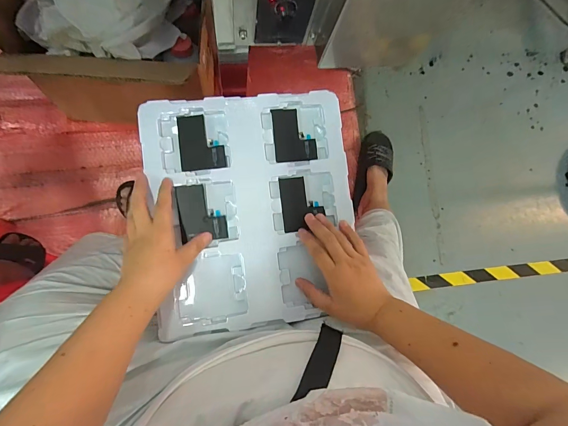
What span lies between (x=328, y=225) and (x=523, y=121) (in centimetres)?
108.1

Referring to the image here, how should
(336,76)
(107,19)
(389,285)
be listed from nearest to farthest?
(389,285) → (107,19) → (336,76)

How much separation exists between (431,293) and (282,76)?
81.9 cm

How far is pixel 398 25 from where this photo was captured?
319mm

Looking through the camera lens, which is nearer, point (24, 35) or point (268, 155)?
point (268, 155)

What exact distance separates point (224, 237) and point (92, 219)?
2.122ft

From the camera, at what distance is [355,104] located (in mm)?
1024

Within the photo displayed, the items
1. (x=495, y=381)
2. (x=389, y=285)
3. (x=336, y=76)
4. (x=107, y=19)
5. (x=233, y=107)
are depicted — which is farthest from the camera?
(x=336, y=76)

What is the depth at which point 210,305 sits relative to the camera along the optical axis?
43.3cm

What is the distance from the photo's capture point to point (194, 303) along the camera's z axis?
1.407 ft

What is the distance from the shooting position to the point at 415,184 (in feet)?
3.465

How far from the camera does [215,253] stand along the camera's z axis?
438 mm

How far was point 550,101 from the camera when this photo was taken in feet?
3.733

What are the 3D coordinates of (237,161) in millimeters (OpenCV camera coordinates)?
(-64, -71, 444)

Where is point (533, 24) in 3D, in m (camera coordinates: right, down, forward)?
(0.869, -0.659, 1.122)

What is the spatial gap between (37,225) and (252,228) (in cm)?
77.0

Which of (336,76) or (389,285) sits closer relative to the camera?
(389,285)

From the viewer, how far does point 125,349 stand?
0.306 m

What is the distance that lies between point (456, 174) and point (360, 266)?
82.0 cm

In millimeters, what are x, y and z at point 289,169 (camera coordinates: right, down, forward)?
(7, -62, 454)

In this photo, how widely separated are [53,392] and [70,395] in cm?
1.2

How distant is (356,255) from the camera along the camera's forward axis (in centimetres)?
41.9

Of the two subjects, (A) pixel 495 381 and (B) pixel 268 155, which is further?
(B) pixel 268 155
